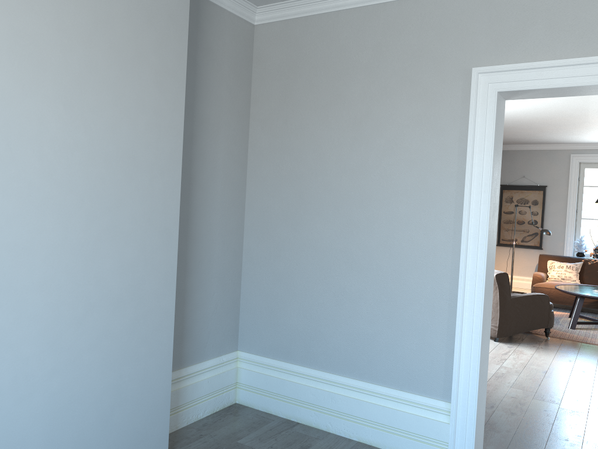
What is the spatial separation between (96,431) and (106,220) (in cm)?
97

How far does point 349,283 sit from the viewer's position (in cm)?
323

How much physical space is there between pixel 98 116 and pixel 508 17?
7.00 ft

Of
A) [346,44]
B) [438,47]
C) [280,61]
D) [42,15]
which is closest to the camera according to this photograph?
[42,15]

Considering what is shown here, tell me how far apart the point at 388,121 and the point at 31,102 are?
191cm

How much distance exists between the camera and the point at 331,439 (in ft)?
10.3

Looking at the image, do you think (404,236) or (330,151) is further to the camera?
(330,151)

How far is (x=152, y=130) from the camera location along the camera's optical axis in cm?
255

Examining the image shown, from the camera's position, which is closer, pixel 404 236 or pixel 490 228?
pixel 490 228

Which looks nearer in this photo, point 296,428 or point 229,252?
point 296,428

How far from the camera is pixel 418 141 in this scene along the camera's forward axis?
9.84 ft

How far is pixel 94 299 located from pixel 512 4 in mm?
2564

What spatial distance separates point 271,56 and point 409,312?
1932 millimetres

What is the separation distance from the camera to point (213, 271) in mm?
3420

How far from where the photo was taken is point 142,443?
262 cm

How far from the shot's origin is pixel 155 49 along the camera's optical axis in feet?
8.32

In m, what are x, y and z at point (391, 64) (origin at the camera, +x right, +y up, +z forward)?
(0.55, 0.93, 3.09)

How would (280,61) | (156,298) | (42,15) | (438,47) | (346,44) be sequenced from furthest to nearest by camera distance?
(280,61), (346,44), (438,47), (156,298), (42,15)

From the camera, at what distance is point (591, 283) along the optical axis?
823 centimetres

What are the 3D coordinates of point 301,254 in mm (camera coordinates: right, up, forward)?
(17, -220, 3415)

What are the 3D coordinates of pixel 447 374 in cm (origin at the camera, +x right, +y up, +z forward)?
(83, -86, 290)

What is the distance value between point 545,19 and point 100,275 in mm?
2526

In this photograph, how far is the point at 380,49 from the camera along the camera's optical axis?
10.3ft
